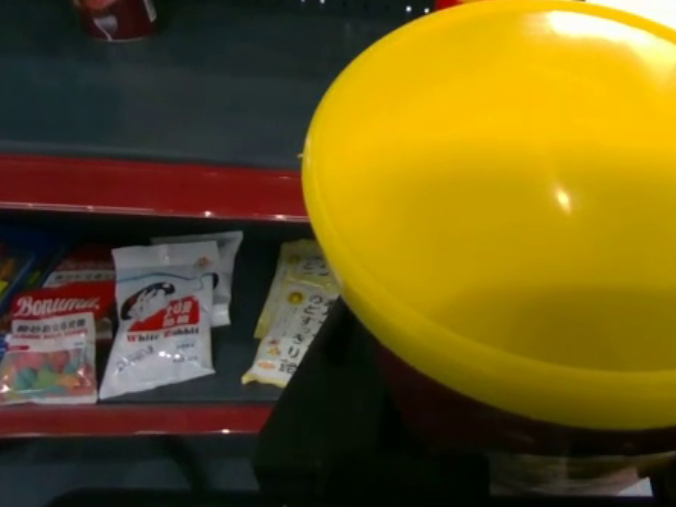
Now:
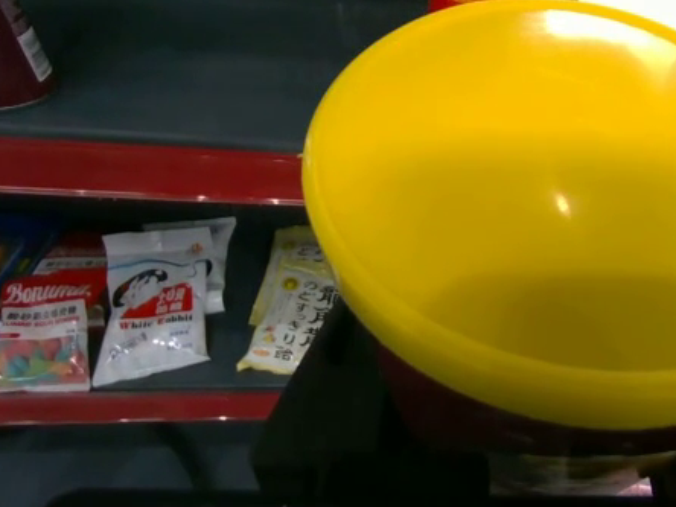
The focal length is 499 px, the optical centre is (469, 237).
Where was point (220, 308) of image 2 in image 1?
[225, 321]
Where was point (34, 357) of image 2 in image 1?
[42, 369]
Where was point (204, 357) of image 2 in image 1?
[210, 370]
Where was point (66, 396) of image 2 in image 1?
[73, 408]
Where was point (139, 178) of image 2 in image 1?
[150, 195]
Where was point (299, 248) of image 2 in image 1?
[304, 262]
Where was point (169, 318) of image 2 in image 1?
[176, 331]
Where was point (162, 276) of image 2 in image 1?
[169, 289]
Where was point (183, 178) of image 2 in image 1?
[189, 195]
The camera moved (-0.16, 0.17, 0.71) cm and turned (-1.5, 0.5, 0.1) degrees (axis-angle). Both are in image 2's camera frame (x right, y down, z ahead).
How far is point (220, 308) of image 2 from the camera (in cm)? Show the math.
In image 1: (225, 321)
Lens distortion: small
With the camera's turn undone = (225, 321) rotated by (1.5, -0.5, -0.1) degrees = (221, 308)
Shift in x = 221 - 220 = 1 px, too small to triangulate
Depth ≈ 72.7 cm
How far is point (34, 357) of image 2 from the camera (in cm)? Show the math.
In image 1: (42, 369)
Lens distortion: small
With the camera's turn undone = (42, 369) rotated by (1.5, -0.5, -0.1) degrees = (37, 357)
Shift in x = 37 - 34 = 3 px, too small to triangulate
Depth ≈ 65.0 cm
